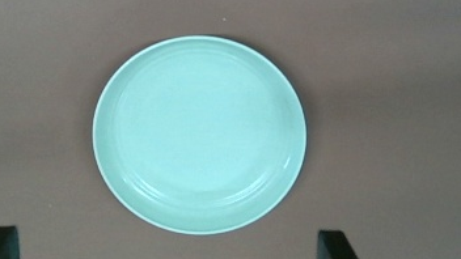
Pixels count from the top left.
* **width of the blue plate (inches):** 8
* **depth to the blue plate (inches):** 19
